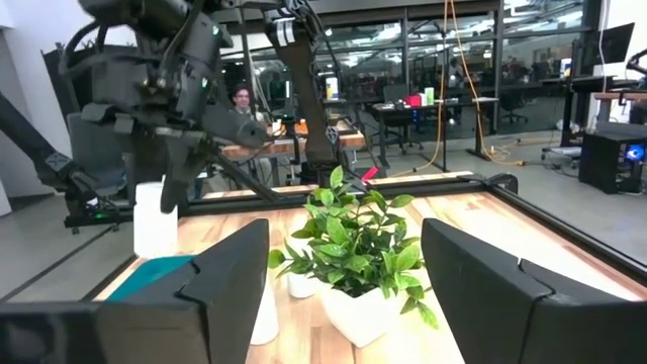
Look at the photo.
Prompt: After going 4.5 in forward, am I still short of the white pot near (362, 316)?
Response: yes

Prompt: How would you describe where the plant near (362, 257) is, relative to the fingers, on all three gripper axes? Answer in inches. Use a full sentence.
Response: I'd say 1.1 in to the right, 4.6 in down and 6.5 in forward.

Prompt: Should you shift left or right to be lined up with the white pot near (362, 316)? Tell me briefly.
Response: I'd say right.

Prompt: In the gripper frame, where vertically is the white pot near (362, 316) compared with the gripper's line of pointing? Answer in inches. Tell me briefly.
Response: 7.0 in down in the wrist view.

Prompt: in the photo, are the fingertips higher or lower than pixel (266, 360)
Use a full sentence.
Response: The fingertips are higher in the photo.

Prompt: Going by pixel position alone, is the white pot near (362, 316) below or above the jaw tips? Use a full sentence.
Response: In the shot, the white pot near (362, 316) is below the jaw tips.

